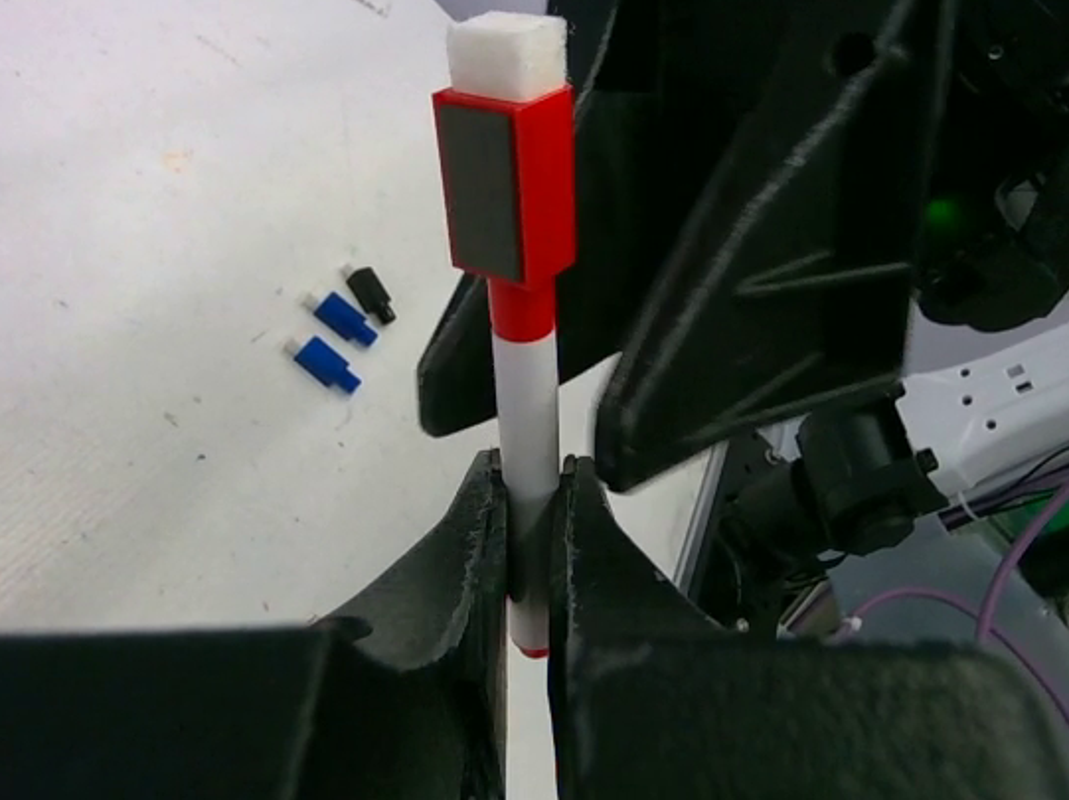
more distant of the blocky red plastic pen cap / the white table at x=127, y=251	the white table
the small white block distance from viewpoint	0.09m
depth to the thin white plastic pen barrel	0.11m
